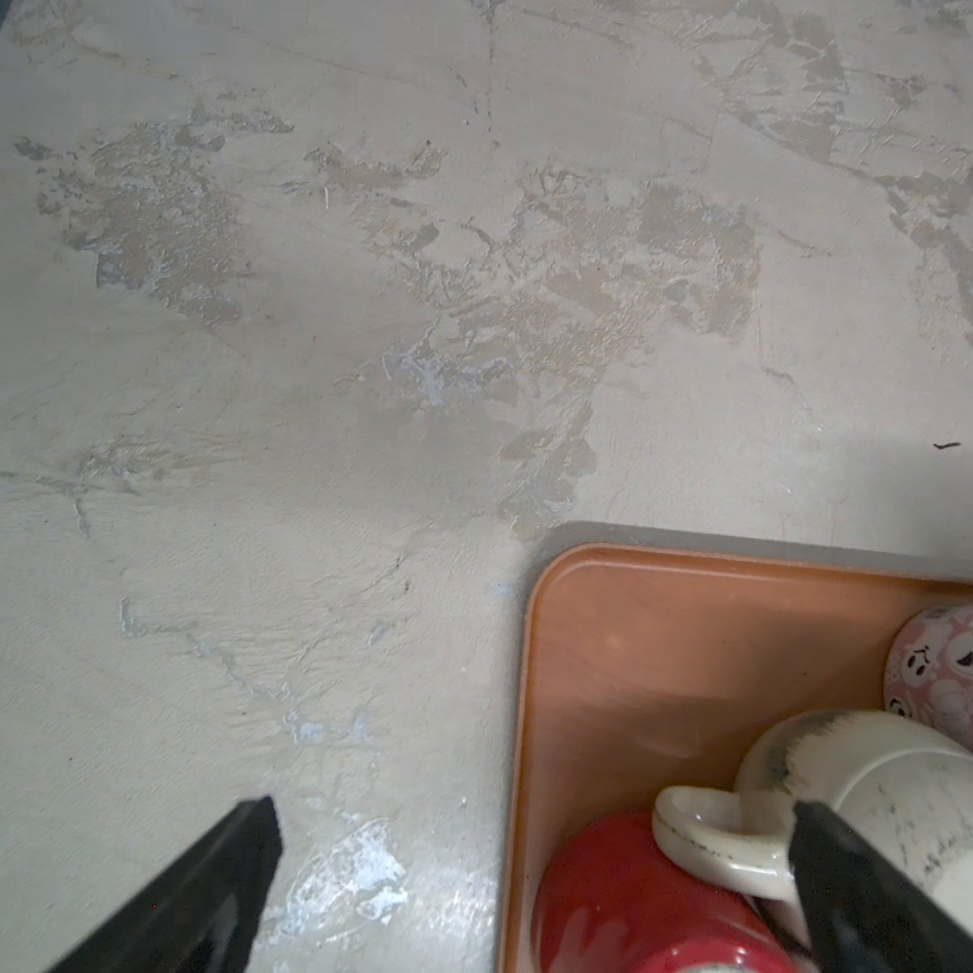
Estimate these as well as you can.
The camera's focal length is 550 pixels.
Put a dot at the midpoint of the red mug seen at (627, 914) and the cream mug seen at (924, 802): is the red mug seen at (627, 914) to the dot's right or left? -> left
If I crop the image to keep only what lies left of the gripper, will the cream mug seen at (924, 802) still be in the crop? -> no
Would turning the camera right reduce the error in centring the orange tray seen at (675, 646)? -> yes
